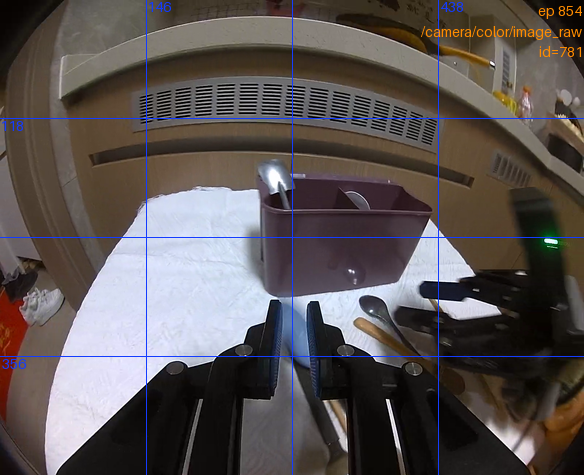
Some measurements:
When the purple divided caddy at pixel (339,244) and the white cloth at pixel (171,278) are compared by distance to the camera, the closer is the purple divided caddy.
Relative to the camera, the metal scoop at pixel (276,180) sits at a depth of 22.9cm.
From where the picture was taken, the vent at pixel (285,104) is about 31.1cm away.
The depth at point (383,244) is 22.1cm.
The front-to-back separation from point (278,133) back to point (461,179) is 6.4cm.
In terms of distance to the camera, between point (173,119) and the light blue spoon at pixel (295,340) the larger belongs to point (173,119).
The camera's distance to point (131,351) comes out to 15.9cm.
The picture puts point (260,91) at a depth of 29.4cm.
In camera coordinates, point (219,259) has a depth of 27.6cm.
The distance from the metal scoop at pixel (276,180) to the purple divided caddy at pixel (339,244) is 9.4cm.
